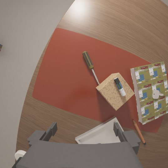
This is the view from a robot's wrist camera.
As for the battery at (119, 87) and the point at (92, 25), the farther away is the point at (92, 25).
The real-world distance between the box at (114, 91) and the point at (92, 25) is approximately 21.0 centimetres.
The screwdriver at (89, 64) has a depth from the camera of 27.8 centimetres.
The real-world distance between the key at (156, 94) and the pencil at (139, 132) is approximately 14.4 centimetres.
